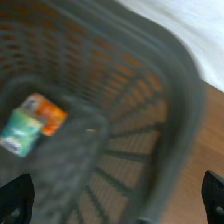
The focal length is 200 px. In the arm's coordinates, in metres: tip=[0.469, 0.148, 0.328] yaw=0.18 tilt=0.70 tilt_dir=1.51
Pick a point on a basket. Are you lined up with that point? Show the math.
Basket: pixel (181, 106)
Where the gripper would land if it went straight down: (87, 164)
Gap right in the picture: about 0.069 m
Gap up in the picture: about 0.058 m
Picture right, in the arm's axes = (cos(yaw), sin(yaw)) = (cos(0.18), sin(0.18)) = (0.984, 0.179)
Picture up, in the arm's axes = (-sin(yaw), cos(yaw)) = (-0.179, 0.984)
Move = gap right * picture right + gap up * picture up = 0.069 * (0.984, 0.179) + 0.058 * (-0.179, 0.984) = (0.058, 0.069) m
New position = tip + move = (0.469, 0.148) + (0.058, 0.069) = (0.527, 0.217) m
Distance to move = sqrt(0.058^2 + 0.069^2) = 0.090 m
Lined up (within 0.02 m)? 0.090 >= 0.02, so no
